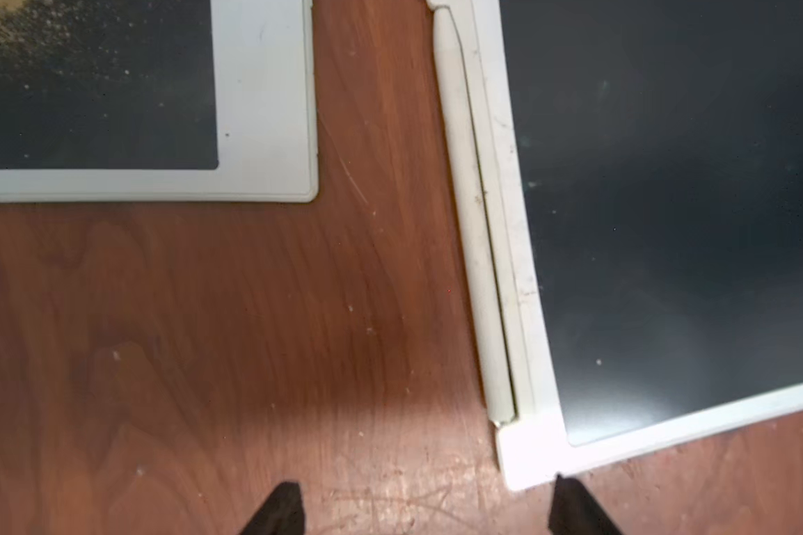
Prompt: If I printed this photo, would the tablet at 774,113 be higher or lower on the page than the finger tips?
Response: Higher

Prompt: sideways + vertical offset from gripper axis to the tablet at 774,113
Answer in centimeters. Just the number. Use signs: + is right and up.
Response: (11.1, 5.2)

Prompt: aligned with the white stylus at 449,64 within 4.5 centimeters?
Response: No

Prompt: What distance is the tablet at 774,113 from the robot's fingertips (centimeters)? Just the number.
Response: 15.2

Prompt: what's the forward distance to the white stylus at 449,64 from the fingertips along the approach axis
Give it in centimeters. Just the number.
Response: 8.6

